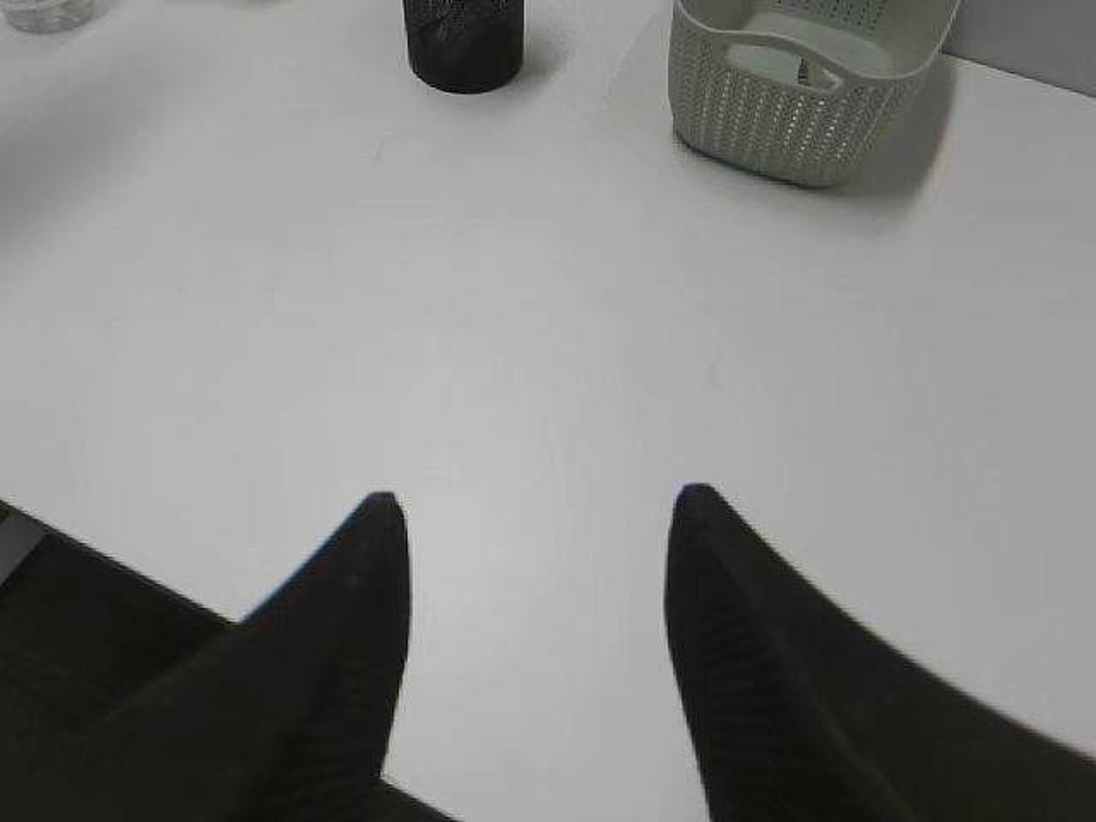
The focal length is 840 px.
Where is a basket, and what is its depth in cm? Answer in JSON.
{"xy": [785, 86], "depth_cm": 45.8}
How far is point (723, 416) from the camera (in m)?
0.416
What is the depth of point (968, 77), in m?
0.587
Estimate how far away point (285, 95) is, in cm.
54.5
